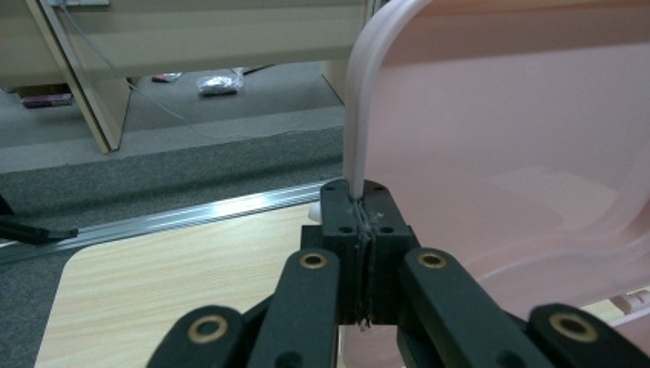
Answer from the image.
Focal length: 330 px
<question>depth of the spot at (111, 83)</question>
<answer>150.3 centimetres</answer>
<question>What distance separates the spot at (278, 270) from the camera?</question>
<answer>34.3 centimetres</answer>
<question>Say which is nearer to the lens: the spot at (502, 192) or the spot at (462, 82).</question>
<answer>the spot at (462, 82)</answer>
